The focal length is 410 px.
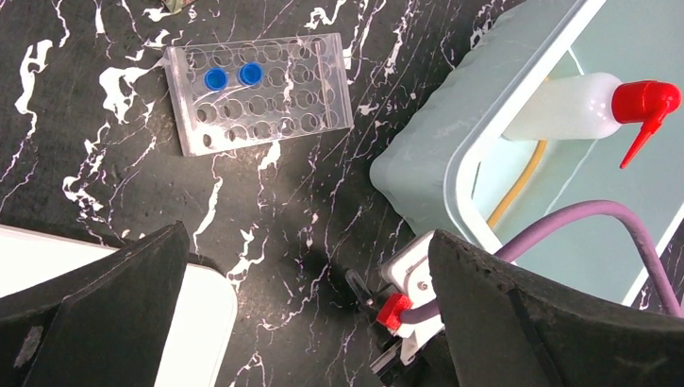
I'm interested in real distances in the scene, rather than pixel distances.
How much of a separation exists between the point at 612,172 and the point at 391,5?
27.8 centimetres

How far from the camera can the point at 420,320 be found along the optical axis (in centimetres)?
21.8

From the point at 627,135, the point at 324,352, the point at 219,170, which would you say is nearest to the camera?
the point at 219,170

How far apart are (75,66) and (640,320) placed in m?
0.322

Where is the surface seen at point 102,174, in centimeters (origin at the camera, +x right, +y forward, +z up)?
(-17.2, 28.0, 1.4)

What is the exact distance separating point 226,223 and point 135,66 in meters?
0.136

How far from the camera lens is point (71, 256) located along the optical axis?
0.266m

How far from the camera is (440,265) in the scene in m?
0.141

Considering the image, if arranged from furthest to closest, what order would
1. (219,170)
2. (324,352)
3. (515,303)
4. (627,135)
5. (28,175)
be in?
(627,135)
(324,352)
(219,170)
(28,175)
(515,303)

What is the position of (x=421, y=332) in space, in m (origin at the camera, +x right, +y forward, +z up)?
(0.043, 0.229, -0.076)

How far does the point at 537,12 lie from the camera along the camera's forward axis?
13.98 inches

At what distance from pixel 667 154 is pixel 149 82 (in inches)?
18.32

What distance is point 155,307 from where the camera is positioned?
0.118 m

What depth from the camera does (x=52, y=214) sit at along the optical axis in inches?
10.53

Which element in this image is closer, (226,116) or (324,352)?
(226,116)

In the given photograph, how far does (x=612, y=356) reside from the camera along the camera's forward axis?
0.205 ft

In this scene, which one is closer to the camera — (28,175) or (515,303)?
(515,303)

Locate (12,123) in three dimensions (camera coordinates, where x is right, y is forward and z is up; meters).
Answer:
(-0.218, 0.251, 0.047)

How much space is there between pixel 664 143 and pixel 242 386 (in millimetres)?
456

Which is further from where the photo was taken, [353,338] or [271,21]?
[353,338]

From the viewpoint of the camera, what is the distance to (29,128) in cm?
25.6

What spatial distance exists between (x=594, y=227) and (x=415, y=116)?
0.198 m

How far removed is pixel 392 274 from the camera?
0.743 feet
